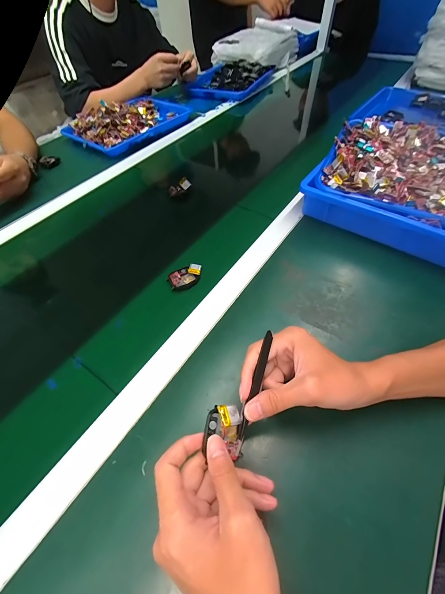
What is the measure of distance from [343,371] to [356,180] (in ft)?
1.16

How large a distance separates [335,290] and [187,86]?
94.3 centimetres

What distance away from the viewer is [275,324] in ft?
1.23

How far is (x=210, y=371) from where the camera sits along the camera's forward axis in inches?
13.58

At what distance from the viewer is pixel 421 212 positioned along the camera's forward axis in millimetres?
415

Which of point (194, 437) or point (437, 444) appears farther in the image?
point (437, 444)

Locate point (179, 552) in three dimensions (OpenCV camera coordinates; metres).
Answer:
(-0.028, 0.167, 0.172)

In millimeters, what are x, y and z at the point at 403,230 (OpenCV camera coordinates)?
(288, -105, 418)

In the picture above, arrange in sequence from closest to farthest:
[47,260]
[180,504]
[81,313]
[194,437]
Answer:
[180,504] < [194,437] < [47,260] < [81,313]

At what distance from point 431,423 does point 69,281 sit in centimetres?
122.1

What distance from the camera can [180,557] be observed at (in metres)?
0.17

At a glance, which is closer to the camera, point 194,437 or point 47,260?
point 194,437

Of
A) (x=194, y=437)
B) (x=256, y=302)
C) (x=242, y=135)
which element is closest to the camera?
(x=194, y=437)

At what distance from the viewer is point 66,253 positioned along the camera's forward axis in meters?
1.07

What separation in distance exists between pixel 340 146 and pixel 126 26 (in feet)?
3.58

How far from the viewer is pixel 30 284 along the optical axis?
1.02m

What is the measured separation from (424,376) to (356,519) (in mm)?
154

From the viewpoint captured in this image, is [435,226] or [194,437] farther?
[435,226]

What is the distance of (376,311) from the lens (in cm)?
39.0

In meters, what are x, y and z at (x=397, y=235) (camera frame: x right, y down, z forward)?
(0.288, -0.101, 0.432)

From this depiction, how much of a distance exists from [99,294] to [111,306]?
82mm

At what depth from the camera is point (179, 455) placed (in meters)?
0.22

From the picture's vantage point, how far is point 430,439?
28.3 cm
